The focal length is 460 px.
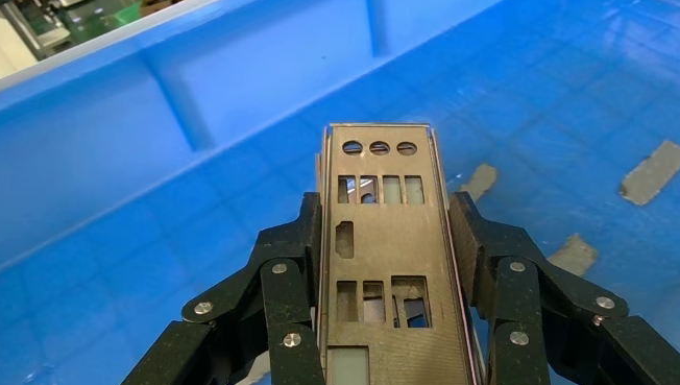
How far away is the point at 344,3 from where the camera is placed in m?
0.24

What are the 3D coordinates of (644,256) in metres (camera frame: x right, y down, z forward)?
(0.121, 0.025, 0.174)

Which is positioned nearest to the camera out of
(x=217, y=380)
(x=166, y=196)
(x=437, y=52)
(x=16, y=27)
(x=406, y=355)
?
(x=217, y=380)

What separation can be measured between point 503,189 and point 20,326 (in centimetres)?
21.3

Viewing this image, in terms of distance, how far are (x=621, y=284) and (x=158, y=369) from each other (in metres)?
0.16

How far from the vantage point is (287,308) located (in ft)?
0.34

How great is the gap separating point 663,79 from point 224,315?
25.9cm

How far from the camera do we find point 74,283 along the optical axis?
0.651 feet

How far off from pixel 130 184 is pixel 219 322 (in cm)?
14.2

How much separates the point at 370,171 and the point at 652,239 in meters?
0.12

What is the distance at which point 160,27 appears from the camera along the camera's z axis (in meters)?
0.20

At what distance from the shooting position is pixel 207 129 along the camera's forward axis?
230 mm

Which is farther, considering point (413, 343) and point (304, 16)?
point (304, 16)

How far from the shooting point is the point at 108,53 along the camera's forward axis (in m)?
0.19

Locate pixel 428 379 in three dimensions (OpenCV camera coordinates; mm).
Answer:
(25, 52, 126)

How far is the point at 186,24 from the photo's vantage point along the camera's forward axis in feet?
0.65

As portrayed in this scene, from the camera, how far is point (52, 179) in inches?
7.80

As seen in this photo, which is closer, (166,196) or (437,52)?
(166,196)

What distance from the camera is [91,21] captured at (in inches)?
103.79

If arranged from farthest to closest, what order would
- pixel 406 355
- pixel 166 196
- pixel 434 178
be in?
pixel 166 196, pixel 434 178, pixel 406 355

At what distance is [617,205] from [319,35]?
0.16 metres

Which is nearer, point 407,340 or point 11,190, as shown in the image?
point 407,340

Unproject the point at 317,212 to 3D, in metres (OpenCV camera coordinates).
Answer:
(-0.007, 0.007, 0.155)
